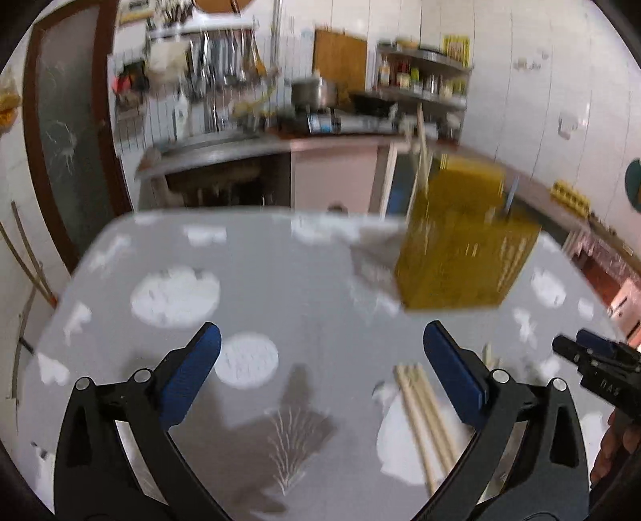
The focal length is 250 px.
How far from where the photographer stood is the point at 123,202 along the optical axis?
1.08 m

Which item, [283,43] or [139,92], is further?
[283,43]

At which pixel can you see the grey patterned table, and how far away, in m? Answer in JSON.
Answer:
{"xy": [280, 289], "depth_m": 0.287}

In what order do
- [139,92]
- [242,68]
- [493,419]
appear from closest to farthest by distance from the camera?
[493,419] < [139,92] < [242,68]

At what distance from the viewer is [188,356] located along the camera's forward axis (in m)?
0.08

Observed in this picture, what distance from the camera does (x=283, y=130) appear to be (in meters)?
1.12

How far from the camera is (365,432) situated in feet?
0.54

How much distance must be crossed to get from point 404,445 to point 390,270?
224 millimetres

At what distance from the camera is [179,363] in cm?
7.0

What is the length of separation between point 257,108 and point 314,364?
140.0cm

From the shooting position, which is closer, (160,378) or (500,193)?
(160,378)

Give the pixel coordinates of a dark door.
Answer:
(71, 120)

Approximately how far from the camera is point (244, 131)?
1115mm

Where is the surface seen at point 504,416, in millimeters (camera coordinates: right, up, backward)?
(51, -45, -43)

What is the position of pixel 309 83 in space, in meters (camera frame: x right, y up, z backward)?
(-0.051, 0.817, -0.979)

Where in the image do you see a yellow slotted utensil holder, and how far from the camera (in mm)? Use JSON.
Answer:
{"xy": [461, 240], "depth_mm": 210}

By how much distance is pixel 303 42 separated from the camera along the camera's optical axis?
109.9cm

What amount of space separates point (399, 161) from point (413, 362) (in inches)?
51.91

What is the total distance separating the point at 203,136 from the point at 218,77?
1.107 feet

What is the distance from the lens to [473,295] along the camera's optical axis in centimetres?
25.9
